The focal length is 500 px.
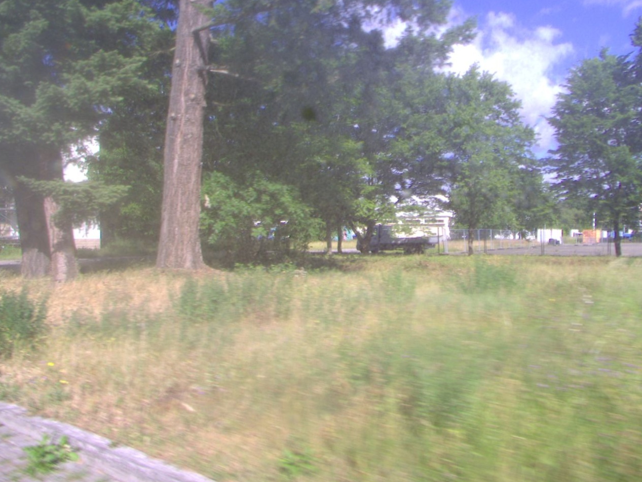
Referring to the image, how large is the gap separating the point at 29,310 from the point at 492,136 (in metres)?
25.5

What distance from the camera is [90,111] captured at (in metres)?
9.83

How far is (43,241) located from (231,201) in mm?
4517

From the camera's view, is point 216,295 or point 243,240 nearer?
point 216,295

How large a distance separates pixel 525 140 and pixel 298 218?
15.0 m

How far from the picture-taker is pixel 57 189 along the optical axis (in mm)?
9916

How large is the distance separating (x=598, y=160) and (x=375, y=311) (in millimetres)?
18215

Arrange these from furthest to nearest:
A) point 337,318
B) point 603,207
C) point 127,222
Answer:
point 127,222
point 603,207
point 337,318

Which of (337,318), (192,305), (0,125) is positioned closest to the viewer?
(337,318)

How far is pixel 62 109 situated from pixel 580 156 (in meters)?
20.7

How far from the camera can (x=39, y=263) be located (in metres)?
12.5

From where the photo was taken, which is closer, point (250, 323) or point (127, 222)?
point (250, 323)

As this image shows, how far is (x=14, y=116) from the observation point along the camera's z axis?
986cm

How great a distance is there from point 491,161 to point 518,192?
14.7 ft

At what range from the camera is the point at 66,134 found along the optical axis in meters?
9.81

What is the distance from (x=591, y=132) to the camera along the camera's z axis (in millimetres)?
20391

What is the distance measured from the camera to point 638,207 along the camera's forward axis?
23.4m

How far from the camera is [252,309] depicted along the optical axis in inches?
307

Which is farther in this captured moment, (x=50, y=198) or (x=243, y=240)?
(x=243, y=240)

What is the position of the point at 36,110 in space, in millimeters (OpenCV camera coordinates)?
(-5143, -2279, 9574)

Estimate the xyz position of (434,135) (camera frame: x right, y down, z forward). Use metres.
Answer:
(5.53, -4.89, 23.67)

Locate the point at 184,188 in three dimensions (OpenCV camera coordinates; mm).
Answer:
(-3274, -1233, 12462)

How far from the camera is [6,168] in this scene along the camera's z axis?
37.6 ft
